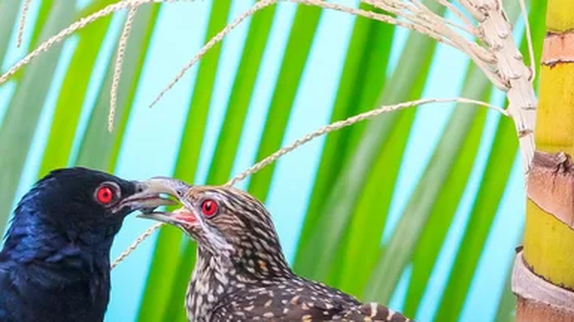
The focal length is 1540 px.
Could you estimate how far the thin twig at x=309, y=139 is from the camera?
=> 35.6 inches
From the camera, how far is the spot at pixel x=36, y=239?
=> 37.1 inches
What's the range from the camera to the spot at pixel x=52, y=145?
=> 41.9 inches
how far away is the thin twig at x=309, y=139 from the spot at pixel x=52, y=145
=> 9.2 inches
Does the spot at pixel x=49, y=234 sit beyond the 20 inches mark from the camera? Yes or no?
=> yes
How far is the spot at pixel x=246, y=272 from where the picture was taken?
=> 37.2 inches
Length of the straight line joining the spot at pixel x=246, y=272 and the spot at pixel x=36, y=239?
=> 5.1 inches
